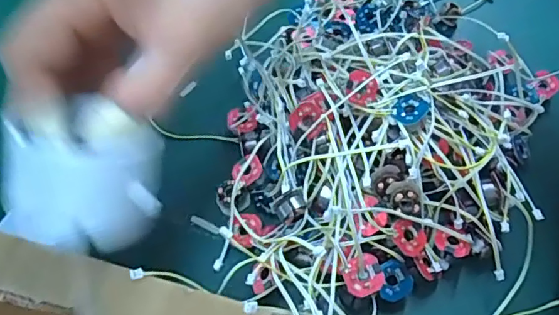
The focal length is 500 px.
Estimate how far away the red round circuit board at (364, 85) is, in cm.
27.7
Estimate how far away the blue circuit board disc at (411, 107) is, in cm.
27.1
